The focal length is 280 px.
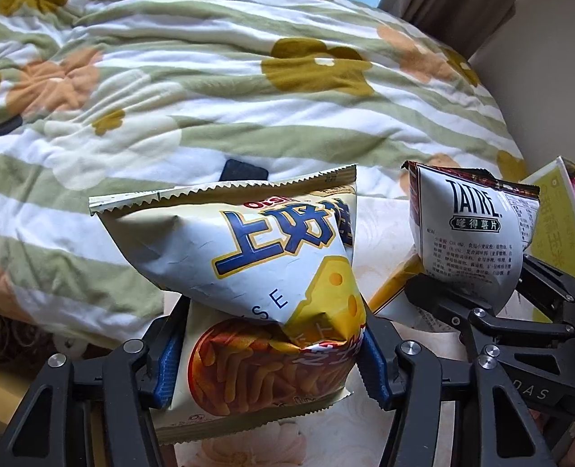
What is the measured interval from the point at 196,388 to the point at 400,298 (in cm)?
13.5

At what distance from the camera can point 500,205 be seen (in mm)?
111

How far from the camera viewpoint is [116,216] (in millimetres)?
71

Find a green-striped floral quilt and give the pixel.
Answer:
(201,96)

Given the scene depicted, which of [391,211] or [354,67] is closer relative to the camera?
[391,211]

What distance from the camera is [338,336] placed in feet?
0.255

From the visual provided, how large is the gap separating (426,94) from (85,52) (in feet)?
3.036

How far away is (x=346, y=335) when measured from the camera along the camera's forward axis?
3.09 inches

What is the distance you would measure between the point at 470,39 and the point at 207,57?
131.9 centimetres

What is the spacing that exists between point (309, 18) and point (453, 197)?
0.756m

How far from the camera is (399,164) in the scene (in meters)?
0.523

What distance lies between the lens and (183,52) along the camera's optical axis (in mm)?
484

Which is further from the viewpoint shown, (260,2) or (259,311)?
(260,2)

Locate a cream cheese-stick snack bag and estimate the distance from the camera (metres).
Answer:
(256, 281), 0.074 metres

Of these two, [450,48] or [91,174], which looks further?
[450,48]

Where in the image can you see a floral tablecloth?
(256,457)

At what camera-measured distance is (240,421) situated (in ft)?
0.293

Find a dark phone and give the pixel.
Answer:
(244,170)

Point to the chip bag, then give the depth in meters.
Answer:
(472, 240), 0.115 meters

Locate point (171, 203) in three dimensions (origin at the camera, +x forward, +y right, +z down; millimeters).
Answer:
(79, -35, -9)

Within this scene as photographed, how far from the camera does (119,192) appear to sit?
0.376 meters

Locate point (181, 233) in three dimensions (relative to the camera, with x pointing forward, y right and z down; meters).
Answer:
(0.072, -0.029, 0.000)
